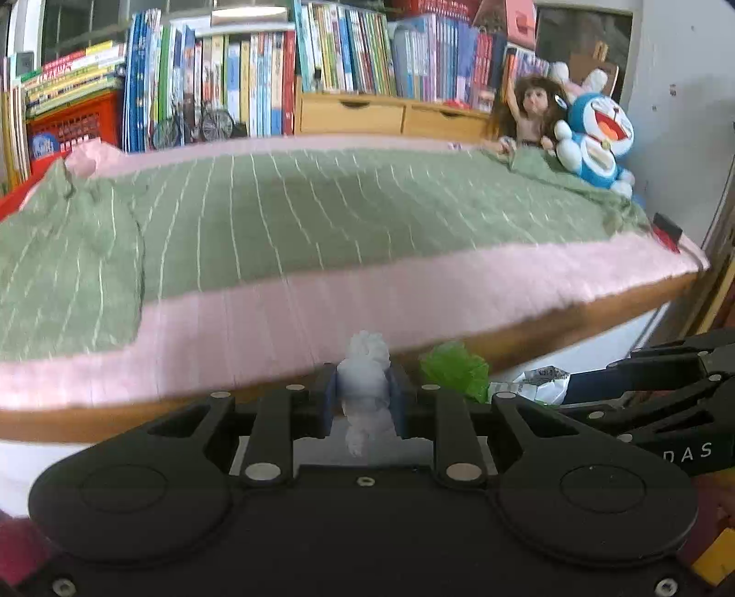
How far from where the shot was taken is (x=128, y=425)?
5.67 inches

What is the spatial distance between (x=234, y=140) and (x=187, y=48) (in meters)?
0.23

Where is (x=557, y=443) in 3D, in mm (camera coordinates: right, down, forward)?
(42, 34, 61)

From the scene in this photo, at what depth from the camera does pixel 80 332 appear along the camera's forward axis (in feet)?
0.53

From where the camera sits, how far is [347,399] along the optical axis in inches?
5.18

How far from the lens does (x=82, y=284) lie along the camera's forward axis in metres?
0.20

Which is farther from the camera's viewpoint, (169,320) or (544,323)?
(544,323)

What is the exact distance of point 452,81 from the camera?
2.341 ft

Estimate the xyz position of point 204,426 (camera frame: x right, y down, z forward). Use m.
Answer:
(-0.038, 0.033, 0.071)

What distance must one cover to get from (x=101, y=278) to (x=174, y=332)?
96 mm

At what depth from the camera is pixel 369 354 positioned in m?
0.14

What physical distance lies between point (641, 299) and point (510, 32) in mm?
748

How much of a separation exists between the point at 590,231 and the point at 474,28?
0.63m

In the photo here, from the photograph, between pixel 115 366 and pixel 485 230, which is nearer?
pixel 115 366

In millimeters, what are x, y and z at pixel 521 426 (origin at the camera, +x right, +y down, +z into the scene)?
(37, 33, 72)

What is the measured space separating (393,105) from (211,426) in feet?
2.48

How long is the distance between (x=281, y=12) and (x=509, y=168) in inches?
22.20

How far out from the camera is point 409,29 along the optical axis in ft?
1.97

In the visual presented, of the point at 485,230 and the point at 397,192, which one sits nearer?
the point at 485,230

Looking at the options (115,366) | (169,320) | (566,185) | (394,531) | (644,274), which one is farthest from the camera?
(566,185)

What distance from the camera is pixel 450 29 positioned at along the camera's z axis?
625mm

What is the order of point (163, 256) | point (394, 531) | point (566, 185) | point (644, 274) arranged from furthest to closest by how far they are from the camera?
point (566, 185), point (644, 274), point (163, 256), point (394, 531)

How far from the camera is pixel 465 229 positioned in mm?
331
